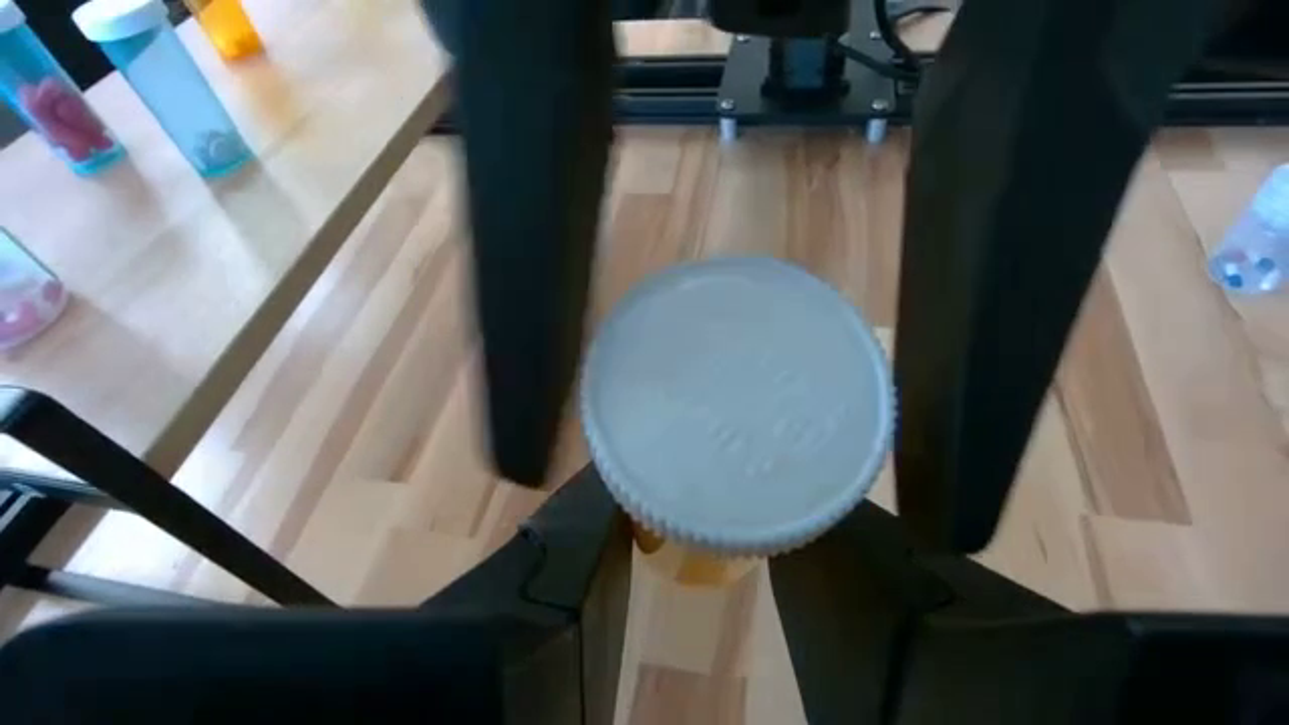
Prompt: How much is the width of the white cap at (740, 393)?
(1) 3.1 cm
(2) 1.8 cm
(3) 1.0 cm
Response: (1)

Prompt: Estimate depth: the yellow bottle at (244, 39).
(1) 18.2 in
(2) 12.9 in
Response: (2)

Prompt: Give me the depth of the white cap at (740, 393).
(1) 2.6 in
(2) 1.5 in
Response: (1)

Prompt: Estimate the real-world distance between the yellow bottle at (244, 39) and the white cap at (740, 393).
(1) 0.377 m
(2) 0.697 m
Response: (1)

